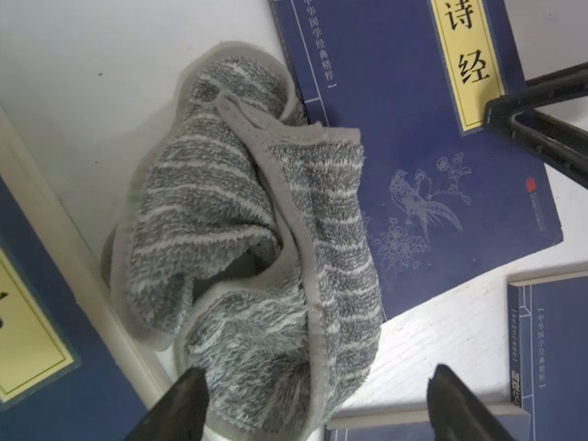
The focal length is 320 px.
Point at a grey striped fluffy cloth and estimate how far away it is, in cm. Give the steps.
Pixel: (243, 276)
Edges: (132, 185), (381, 316)
Apparent span = √((381 − 132)² + (316 − 185)²) = 281 px
Physical span ≈ 12.1 cm
Depth = focal length × physical span / apparent span = 320 × 12.1 / 281 = 13.8 cm
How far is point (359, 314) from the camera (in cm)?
15.0
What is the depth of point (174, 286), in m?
0.12
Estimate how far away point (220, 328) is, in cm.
13.5
